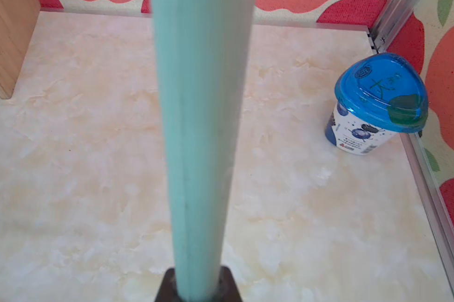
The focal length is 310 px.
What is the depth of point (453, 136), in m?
0.43
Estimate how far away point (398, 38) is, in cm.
55.2
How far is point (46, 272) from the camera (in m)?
0.34
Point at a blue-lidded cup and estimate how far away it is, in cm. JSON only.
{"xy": [378, 90], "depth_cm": 36.3}
